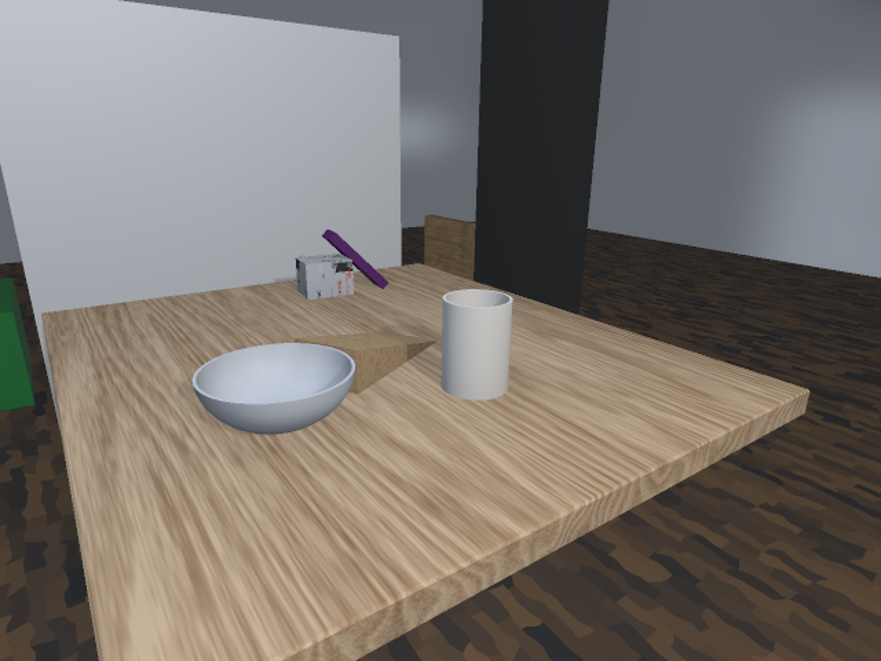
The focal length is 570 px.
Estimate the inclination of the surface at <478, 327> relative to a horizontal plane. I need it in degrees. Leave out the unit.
90
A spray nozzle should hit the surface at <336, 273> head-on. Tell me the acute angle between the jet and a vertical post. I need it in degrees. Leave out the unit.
90
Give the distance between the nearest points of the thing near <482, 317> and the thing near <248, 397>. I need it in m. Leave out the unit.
0.09
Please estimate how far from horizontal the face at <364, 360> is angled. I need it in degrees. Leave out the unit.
90
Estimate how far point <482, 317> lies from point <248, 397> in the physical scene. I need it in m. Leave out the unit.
0.24
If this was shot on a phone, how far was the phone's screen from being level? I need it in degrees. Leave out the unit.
71
